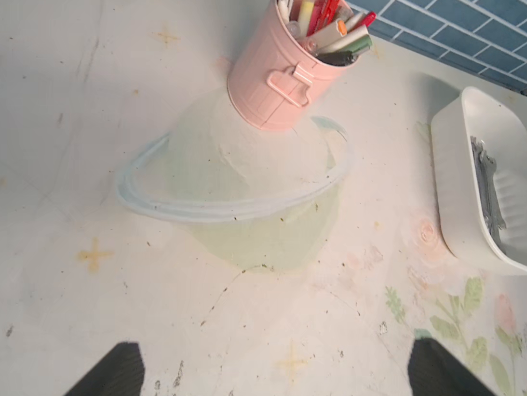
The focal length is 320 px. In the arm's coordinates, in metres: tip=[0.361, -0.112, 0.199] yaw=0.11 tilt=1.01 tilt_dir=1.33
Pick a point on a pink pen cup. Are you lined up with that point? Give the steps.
Pink pen cup: pixel (273, 76)
Where the gripper would land if it went straight down: (157, 331)
Error right in the picture ≈ 0.060 m
Error up in the picture ≈ 0.194 m
Picture right, in the arm's axes = (cos(yaw), sin(yaw)) = (cos(0.11), sin(0.11)) = (0.994, 0.110)
Picture up, in the arm's axes = (-sin(yaw), cos(yaw)) = (-0.110, 0.994)
Move = error right * picture right + error up * picture up = 0.060 * (0.994, 0.110) + 0.194 * (-0.110, 0.994) = (0.038, 0.199) m
Target = tip + move = (0.361, -0.112) + (0.038, 0.199) = (0.399, 0.087) m
Distance to move = sqrt(0.038^2 + 0.199^2) = 0.203 m
Lined up (within 0.02 m)? 0.203 >= 0.02, so no
